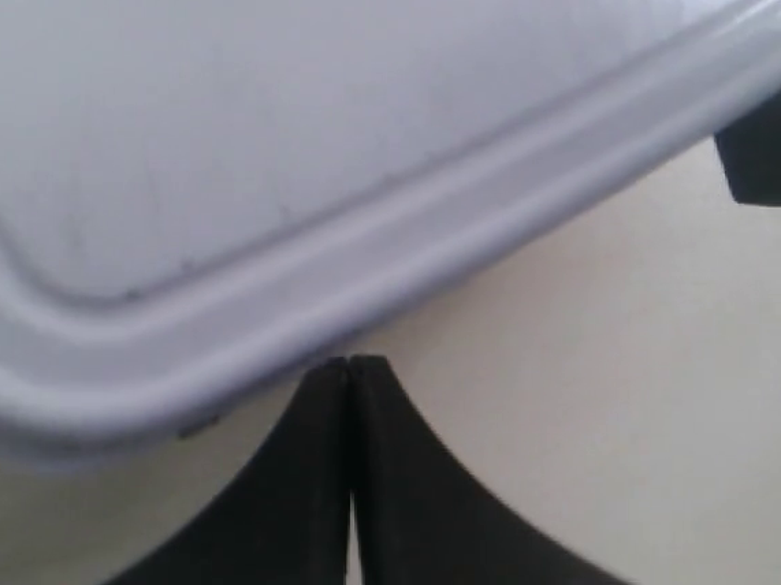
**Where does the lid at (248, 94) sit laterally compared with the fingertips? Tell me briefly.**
The off-center distance of the lid at (248, 94) from the gripper centerline is 13 mm left.

